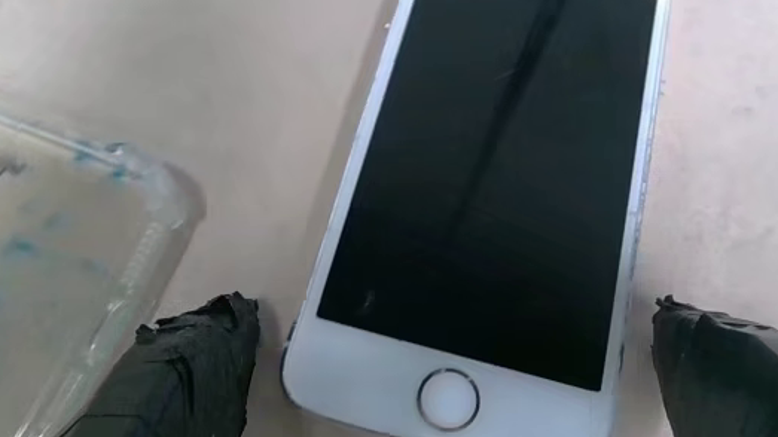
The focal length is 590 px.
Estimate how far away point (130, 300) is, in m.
0.099
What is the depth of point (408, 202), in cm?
10.0
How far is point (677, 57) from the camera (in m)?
0.121
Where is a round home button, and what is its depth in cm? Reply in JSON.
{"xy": [449, 402], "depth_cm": 9.2}
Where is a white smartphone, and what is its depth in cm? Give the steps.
Position in the image: (458, 329)
Edge pixels: (352, 144), (640, 218)
Apparent size = sqrt((640 - 352)**2 + (218 - 144)**2) = 297 px
Physical size ~ 5.2 cm
Distance from the camera = focal length * physical size / apparent size = 590 * 5.2 / 297 = 10.3 cm
